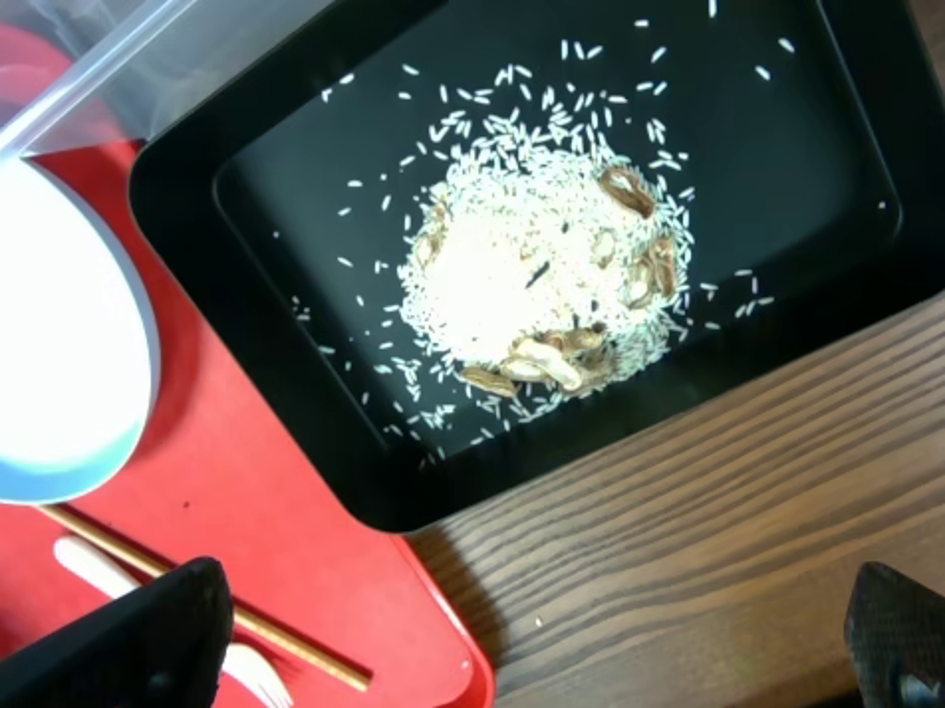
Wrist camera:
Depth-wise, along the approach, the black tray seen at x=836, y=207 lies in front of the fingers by 18.3 centimeters.
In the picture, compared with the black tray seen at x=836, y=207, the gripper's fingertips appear lower.
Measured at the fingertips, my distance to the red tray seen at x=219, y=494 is 29.4 centimeters.
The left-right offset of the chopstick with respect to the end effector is 16.2 centimeters left.
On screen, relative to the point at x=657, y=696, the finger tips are higher.
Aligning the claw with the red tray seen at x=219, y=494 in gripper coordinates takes 16.7 centimeters left and 13.4 centimeters down.
